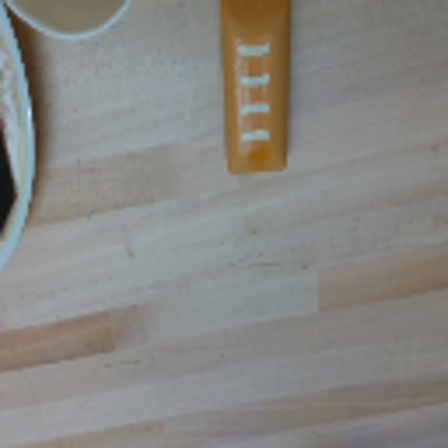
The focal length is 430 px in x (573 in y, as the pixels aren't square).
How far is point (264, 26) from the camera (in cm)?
28.9
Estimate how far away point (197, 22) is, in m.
0.310
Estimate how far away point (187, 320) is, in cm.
40.4
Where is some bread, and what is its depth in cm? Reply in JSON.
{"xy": [250, 89], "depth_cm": 30.3}
